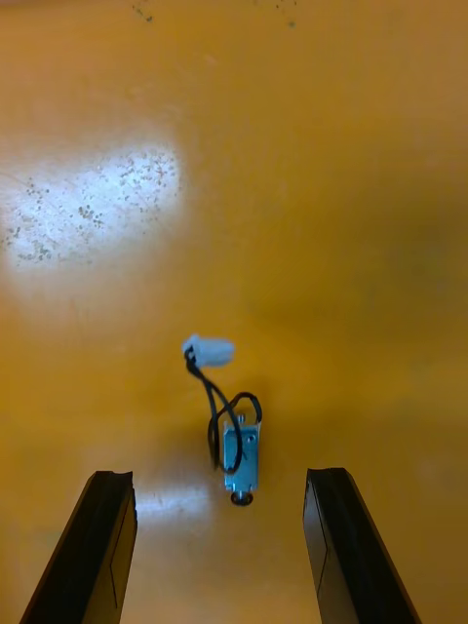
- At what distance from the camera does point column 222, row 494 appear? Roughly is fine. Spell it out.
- five inches
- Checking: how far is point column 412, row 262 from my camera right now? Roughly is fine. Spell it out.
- four inches
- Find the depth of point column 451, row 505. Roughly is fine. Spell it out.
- five inches
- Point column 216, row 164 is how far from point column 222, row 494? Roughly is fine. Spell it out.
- four inches
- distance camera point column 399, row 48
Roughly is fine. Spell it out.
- four inches
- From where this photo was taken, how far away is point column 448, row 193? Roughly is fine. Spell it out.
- four inches
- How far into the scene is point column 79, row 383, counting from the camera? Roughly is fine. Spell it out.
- five inches
